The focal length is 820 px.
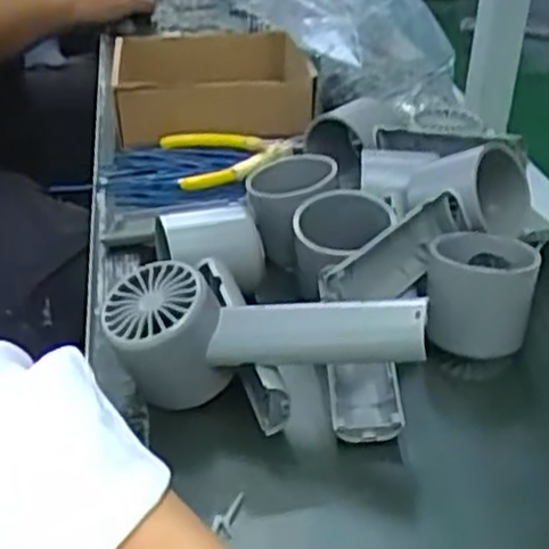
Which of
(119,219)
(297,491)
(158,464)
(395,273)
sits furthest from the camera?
(119,219)

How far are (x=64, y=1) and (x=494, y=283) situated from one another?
1.972 ft

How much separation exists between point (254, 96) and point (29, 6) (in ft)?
1.031

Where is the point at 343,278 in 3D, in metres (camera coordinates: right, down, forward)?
(0.035, 0.002, 0.416)

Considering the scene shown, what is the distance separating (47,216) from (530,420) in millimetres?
639

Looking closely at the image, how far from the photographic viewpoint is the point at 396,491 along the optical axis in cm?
37.4

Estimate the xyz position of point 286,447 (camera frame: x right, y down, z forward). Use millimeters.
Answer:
(6, 84, 397)

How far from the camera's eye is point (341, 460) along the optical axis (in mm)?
389

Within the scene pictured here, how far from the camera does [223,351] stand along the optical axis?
0.396 meters

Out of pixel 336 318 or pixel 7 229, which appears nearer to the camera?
pixel 336 318

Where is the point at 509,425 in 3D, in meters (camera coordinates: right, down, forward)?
(0.118, 0.076, 0.406)

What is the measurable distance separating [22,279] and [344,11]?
1.441 ft

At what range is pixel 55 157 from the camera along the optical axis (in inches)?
45.74

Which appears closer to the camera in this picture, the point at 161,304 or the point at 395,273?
the point at 161,304

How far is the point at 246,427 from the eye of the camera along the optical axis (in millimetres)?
406

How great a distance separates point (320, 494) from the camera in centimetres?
37.0

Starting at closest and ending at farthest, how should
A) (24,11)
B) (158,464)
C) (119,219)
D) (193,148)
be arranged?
(158,464) → (119,219) → (193,148) → (24,11)

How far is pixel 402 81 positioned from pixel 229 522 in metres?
0.466

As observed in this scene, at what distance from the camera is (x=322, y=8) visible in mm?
679

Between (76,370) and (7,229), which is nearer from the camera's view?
(76,370)

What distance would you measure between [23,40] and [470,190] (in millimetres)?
589

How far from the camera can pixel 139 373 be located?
0.404 m

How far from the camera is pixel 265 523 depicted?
1.165ft
